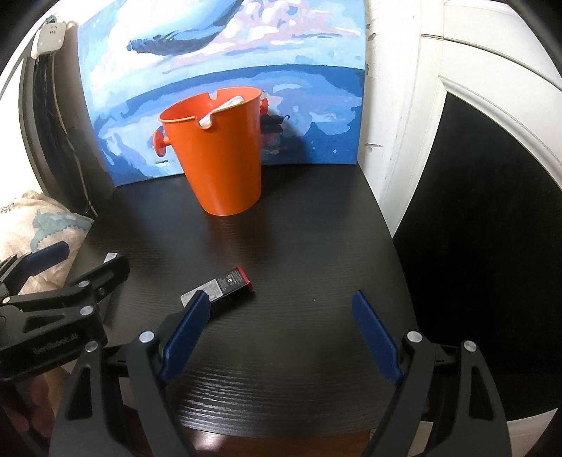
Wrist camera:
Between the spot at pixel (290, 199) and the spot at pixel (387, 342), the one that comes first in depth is the spot at pixel (387, 342).
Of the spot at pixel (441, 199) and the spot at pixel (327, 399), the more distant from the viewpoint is the spot at pixel (441, 199).
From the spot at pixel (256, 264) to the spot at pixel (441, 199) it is 0.27 meters.
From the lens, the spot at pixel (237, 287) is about 0.19 meters away.
